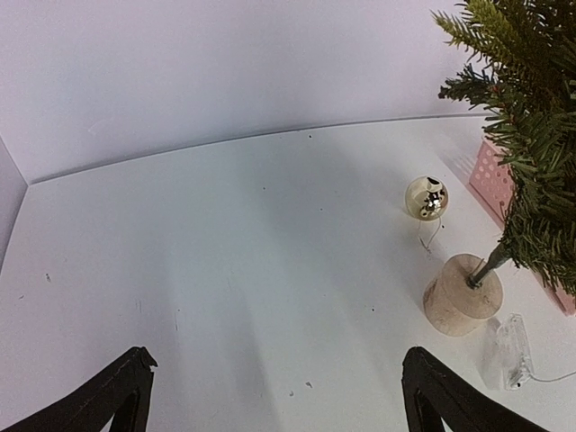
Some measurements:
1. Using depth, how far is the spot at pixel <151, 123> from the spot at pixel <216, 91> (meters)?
0.11 m
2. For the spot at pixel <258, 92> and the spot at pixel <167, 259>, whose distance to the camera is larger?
the spot at pixel <258, 92>
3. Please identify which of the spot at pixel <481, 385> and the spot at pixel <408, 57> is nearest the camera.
the spot at pixel <481, 385>
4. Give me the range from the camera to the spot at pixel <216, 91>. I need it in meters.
0.43 m
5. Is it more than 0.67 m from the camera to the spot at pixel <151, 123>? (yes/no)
no
